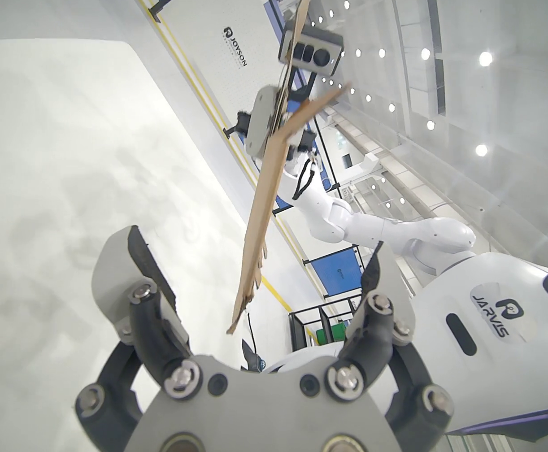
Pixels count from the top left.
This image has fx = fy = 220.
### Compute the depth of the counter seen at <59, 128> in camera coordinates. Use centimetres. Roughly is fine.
The counter seen at <59, 128> sits about 24 centimetres away.

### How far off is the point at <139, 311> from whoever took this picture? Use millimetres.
Estimated at 72 millimetres.

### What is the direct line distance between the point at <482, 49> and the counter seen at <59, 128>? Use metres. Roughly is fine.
Straight line: 5.07 metres.

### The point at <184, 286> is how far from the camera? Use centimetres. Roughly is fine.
Approximately 36 centimetres.

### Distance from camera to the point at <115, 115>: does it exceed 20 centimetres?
Yes

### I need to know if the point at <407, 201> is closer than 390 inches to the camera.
Yes

